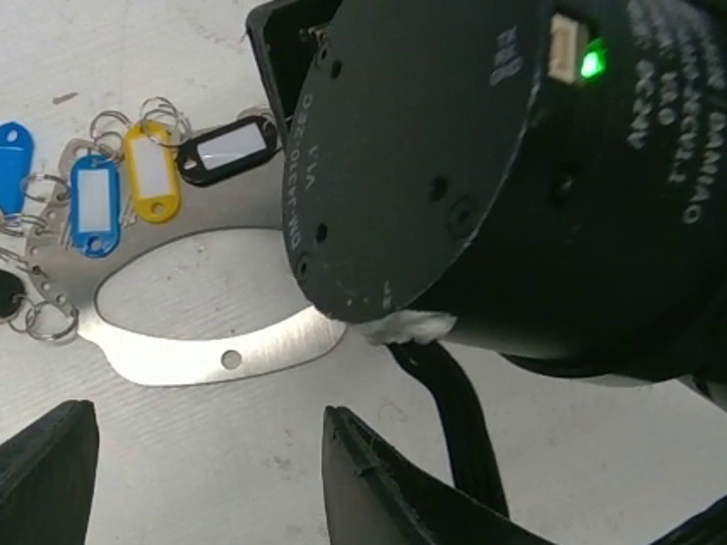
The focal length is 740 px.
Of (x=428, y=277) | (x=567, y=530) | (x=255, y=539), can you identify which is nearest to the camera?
(x=428, y=277)

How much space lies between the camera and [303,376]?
332mm

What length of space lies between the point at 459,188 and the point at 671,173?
26 mm

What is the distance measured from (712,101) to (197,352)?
0.261 metres

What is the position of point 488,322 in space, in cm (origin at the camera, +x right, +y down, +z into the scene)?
(1.6, 0.7, 10.3)

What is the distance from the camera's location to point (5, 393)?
0.311 meters

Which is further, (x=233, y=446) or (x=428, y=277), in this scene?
(x=233, y=446)

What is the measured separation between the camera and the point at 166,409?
1.051 ft

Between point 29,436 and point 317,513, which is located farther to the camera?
point 317,513

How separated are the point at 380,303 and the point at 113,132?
281 mm

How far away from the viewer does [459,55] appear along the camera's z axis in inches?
4.07

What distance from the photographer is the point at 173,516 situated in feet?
1.018

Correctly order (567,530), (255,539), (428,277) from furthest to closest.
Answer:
(567,530) → (255,539) → (428,277)

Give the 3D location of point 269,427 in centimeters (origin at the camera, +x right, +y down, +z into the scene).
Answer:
(-4.2, 7.0, 32.5)

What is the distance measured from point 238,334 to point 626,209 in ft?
0.830

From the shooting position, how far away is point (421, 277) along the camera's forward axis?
96 mm

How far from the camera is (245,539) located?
313mm

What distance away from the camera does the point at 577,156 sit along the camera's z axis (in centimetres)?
9.4

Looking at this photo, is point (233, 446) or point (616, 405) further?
point (616, 405)

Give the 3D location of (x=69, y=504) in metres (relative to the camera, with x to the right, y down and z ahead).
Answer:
(-0.050, 0.039, 0.117)

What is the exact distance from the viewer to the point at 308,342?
33.6 cm

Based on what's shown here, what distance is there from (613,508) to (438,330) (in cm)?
27.2
